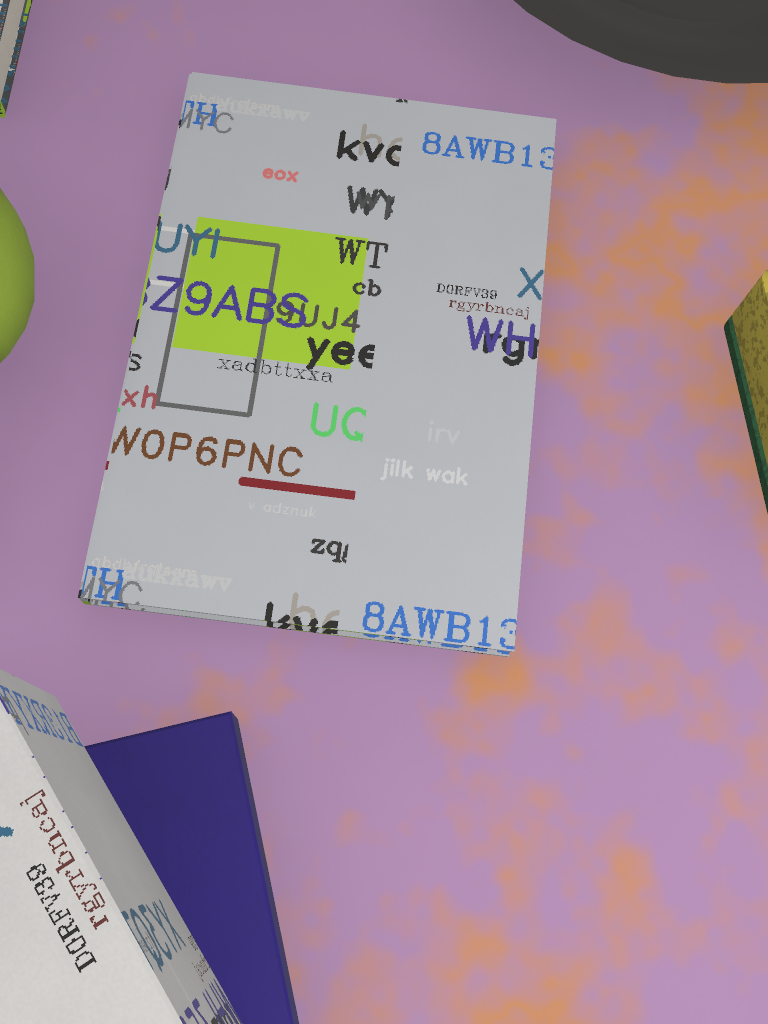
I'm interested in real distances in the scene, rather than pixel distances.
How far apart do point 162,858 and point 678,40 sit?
297mm

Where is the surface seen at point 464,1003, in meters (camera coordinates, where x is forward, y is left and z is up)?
(0.259, -0.020, -0.124)

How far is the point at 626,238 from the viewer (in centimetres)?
32.8

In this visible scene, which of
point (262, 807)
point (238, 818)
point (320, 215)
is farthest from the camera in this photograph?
point (320, 215)

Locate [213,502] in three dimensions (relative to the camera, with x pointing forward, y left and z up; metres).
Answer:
(0.286, 0.047, 0.003)

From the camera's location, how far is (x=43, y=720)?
0.738 feet

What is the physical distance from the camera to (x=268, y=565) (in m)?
0.281

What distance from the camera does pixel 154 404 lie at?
29.4 centimetres

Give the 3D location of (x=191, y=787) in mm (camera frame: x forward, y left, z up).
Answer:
(252, 47, -67)

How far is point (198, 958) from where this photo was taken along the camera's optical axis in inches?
9.15

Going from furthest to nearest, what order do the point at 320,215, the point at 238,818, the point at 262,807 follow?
the point at 320,215, the point at 262,807, the point at 238,818

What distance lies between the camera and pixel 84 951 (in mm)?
186

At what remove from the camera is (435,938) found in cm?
26.3

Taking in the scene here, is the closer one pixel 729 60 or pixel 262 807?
pixel 262 807

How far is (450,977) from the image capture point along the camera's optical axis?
261 millimetres

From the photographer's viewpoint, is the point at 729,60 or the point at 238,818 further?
the point at 729,60

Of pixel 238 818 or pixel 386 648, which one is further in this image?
pixel 386 648

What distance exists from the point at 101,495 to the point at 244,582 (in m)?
0.047

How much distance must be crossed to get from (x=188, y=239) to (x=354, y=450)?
0.084 metres

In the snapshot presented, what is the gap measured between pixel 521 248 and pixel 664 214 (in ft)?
0.175

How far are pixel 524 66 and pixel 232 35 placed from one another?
0.323ft

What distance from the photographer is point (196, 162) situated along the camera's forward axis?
31.8cm

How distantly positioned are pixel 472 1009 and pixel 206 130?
26.4 cm
